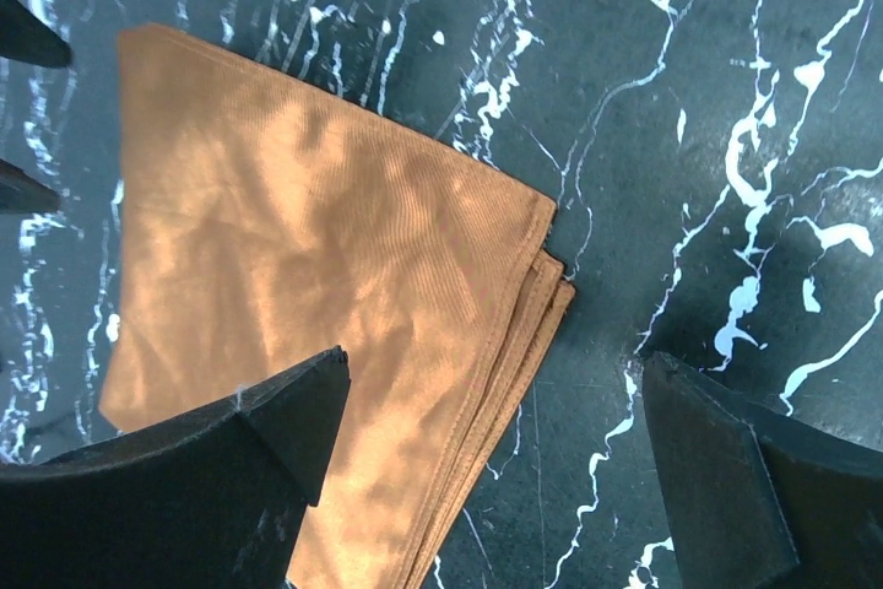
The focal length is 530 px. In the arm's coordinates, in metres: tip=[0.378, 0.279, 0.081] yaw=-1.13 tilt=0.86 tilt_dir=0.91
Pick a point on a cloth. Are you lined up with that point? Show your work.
Cloth: pixel (324, 233)
Where the gripper would land if lowered vertically: (571, 326)
Error right in the image ≈ -0.123 m
Error up in the image ≈ 0.035 m
Image right, in the arm's axes = (cos(yaw), sin(yaw)) = (cos(-1.13), sin(-1.13)) = (0.427, -0.904)
Image up, in the arm's axes = (-sin(yaw), cos(yaw)) = (0.904, 0.427)
Move = error right × image right + error up × image up = -0.123 × (0.427, -0.904) + 0.035 × (0.904, 0.427) = (-0.021, 0.126) m
Target = tip + move = (0.378, 0.279) + (-0.021, 0.126) = (0.357, 0.405) m
Distance to move = √((-0.021)² + 0.126²) = 0.128 m
Lined up (within 0.02 m)? 0.128 ≥ 0.02, so no
